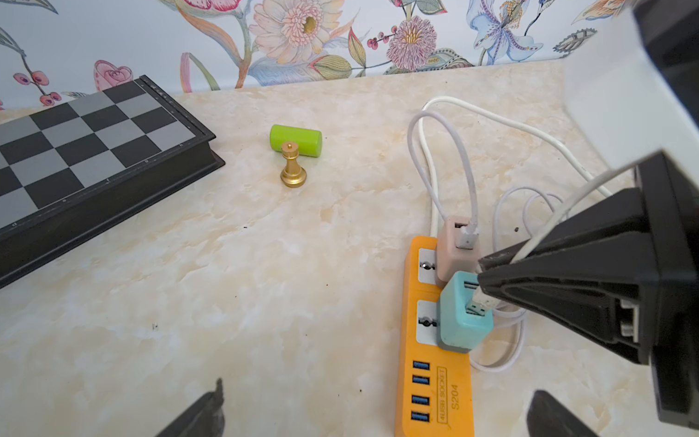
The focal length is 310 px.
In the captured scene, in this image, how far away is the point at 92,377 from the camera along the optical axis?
0.243 metres

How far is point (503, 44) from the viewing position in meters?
0.594

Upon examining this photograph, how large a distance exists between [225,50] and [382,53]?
24.8 centimetres

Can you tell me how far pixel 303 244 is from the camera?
12.52 inches

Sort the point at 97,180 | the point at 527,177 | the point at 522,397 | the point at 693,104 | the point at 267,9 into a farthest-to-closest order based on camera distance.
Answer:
1. the point at 267,9
2. the point at 527,177
3. the point at 97,180
4. the point at 522,397
5. the point at 693,104

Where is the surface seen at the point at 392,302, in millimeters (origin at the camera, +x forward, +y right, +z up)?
(280, 40, -72)

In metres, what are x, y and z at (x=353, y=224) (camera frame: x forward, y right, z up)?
(0.335, 0.006, -0.007)

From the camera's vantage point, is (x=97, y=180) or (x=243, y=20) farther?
(x=243, y=20)

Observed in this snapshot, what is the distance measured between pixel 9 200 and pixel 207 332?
206mm

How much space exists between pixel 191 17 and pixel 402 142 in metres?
0.317

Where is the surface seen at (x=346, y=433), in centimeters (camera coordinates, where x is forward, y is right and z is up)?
(21.8, -0.1, -14.5)

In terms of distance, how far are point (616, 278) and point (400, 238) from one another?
0.738 ft

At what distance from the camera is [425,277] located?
25.8 centimetres

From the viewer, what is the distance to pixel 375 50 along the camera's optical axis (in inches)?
21.06

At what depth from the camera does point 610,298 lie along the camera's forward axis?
0.124 metres

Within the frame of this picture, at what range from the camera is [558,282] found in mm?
129

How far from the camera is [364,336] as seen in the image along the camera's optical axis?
26.1 centimetres

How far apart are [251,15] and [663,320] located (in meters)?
0.524

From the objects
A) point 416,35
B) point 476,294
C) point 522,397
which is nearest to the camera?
point 476,294

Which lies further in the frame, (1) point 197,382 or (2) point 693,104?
(1) point 197,382

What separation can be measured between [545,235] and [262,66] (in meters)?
0.487

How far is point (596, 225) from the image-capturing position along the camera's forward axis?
4.83 inches

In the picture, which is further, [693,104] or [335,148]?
[335,148]
